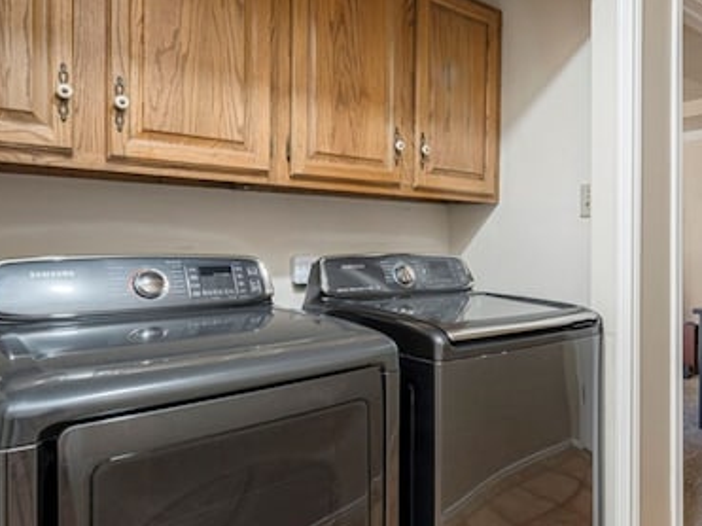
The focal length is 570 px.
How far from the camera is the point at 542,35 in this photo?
2.10 m

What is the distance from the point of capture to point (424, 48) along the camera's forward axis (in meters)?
2.01

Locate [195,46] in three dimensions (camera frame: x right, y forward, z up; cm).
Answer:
(-39, 158, 56)

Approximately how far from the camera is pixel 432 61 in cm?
204

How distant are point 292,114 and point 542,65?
101 cm

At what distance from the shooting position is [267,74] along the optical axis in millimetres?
1688

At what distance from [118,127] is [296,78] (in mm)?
521

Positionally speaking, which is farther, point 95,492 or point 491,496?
point 491,496

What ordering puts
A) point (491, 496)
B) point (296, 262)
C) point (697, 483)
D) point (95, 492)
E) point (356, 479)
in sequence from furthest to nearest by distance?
point (697, 483)
point (296, 262)
point (491, 496)
point (356, 479)
point (95, 492)

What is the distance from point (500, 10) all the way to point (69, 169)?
1673 mm

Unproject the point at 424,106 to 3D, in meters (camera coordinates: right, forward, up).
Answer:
(0.27, 2.02, 0.55)

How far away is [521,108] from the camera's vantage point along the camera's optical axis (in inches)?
85.9

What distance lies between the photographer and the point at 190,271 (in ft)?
5.29

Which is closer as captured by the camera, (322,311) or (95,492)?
(95,492)

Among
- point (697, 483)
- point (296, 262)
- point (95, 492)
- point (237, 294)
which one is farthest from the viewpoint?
point (697, 483)

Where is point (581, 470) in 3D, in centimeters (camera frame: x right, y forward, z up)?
(68, 157, -61)

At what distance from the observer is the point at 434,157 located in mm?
2054

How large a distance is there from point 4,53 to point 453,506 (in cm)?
140

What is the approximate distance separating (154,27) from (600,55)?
4.10 feet

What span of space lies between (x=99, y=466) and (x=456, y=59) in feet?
5.82

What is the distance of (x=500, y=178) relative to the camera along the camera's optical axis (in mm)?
2265

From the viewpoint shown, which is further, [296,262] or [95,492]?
[296,262]

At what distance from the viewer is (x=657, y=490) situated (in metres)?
1.73
